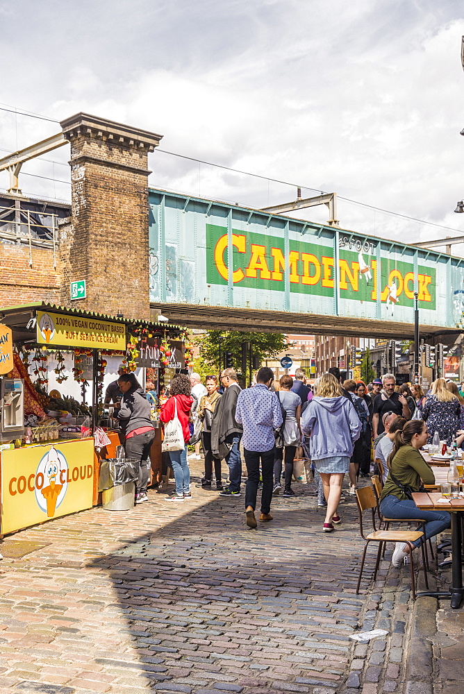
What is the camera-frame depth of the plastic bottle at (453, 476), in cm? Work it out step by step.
Edges: (453, 459), (454, 497)
True size parallel to the image plane: about 33.7 cm
Apparent size = sqrt((454 - 453)^2 + (497 - 459)^2) = 38 px
Focal length: about 710 px
Depth = focal length * true size / apparent size = 710 * 33.7 / 38 = 629.7 cm
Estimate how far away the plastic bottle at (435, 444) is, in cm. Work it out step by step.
Edges: (437, 431), (433, 454)
True size parallel to the image plane: about 29.7 cm
Apparent size = sqrt((437 - 433)^2 + (454 - 431)^2) = 23 px
Depth = focal length * true size / apparent size = 710 * 29.7 / 23 = 916.8 cm
